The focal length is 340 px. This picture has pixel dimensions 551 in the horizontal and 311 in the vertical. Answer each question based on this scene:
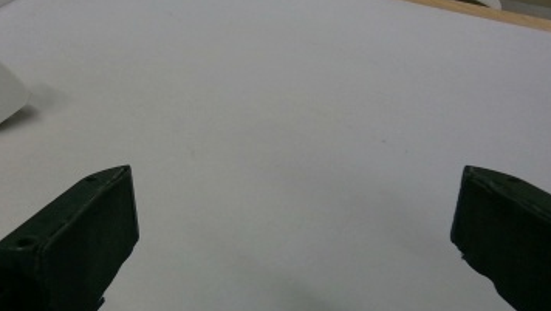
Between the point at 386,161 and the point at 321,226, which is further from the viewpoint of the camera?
the point at 386,161

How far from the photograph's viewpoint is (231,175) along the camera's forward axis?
190mm

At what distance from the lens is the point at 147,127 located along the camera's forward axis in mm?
216

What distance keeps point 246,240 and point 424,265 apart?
3.29 inches

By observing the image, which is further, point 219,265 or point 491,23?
point 491,23

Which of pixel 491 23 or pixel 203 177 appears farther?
pixel 491 23

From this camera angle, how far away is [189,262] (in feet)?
0.504

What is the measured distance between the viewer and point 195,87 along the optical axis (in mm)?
248

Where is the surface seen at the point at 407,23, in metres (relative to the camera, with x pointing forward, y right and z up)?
(0.333, 0.129, 0.129)

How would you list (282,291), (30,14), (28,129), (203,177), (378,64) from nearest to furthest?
(282,291)
(203,177)
(28,129)
(378,64)
(30,14)

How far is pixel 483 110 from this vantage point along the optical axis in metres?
0.240

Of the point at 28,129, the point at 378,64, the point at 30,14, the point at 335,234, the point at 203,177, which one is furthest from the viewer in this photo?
the point at 30,14

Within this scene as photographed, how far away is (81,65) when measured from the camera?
26.4cm

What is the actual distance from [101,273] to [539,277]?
0.304 ft

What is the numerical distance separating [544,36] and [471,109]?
0.526 feet

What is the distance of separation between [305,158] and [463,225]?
0.117 meters

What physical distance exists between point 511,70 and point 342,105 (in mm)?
153

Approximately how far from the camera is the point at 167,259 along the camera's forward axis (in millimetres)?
154

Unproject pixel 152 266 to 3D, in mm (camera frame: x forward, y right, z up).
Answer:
(151, -56, -51)

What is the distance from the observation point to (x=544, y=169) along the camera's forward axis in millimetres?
203

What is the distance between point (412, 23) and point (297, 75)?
0.495 feet

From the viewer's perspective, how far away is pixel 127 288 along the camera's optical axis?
14.4 cm

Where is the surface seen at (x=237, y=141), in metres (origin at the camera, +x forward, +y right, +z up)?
(0.210, -0.024, 0.009)
